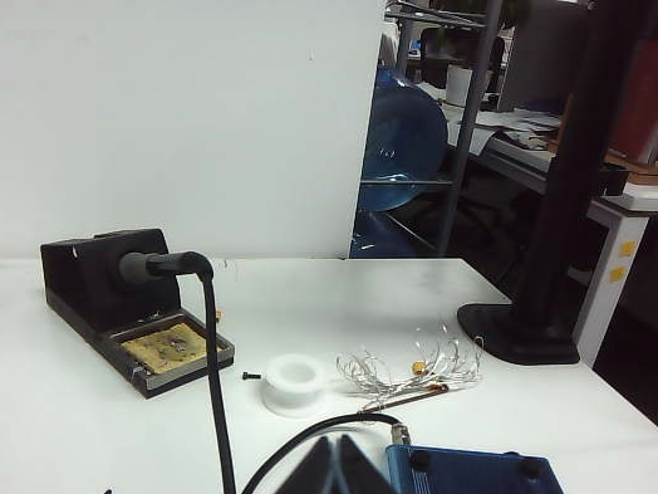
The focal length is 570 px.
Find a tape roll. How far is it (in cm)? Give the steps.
Pixel: (293, 389)
Edges: (263, 382), (323, 388)
Size in the image = sqrt((323 - 263)**2 + (388 - 382)**2) = 60 px
True size ~ 4.2 cm
Distance from the camera = focal length * true size / size in the image = 570 * 4.2 / 60 = 39.9 cm
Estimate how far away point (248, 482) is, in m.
0.334
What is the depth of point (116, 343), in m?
0.420
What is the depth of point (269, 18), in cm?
55.6
